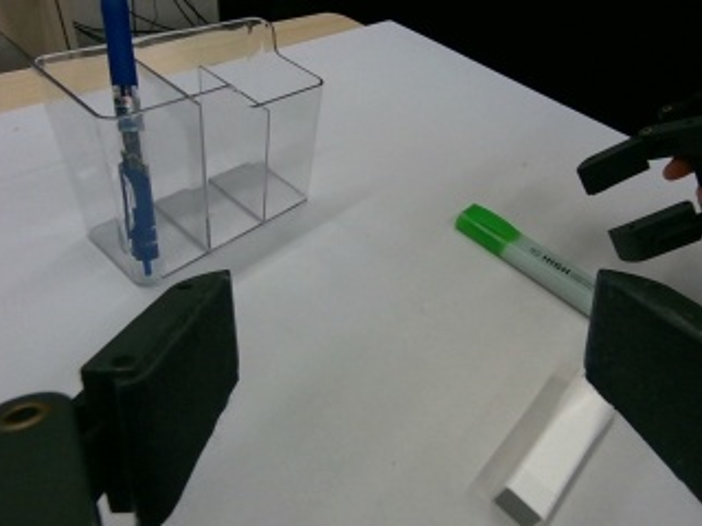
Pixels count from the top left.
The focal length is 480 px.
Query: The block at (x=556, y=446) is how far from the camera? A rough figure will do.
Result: Its depth is about 20 centimeters.
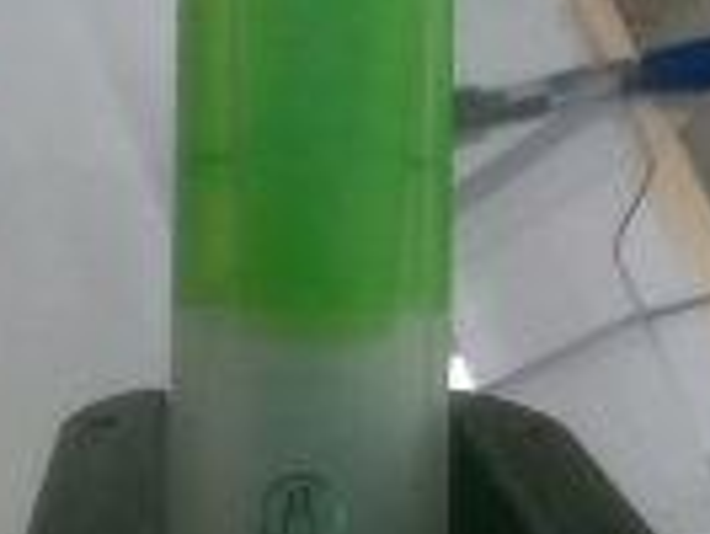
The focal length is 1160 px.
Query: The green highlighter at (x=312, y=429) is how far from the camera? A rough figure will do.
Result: Its depth is about 8 centimeters.
